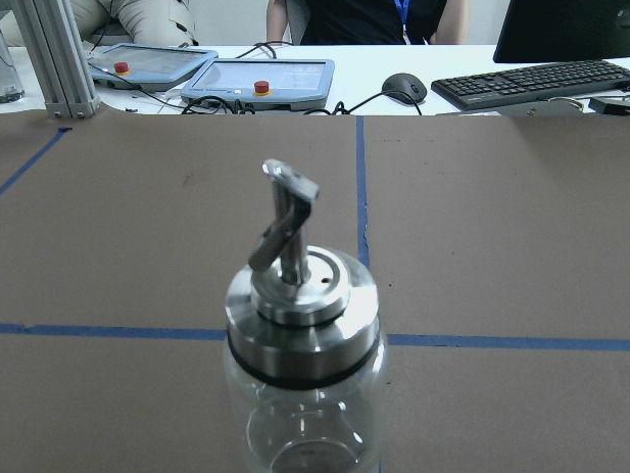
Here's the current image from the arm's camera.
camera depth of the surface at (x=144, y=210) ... 487 mm
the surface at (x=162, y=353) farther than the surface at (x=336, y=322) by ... 199 mm
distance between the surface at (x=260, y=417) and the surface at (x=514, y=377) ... 228 mm
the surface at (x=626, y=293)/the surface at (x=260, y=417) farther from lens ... The surface at (x=626, y=293)
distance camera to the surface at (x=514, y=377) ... 324 mm
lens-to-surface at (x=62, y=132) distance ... 630 mm
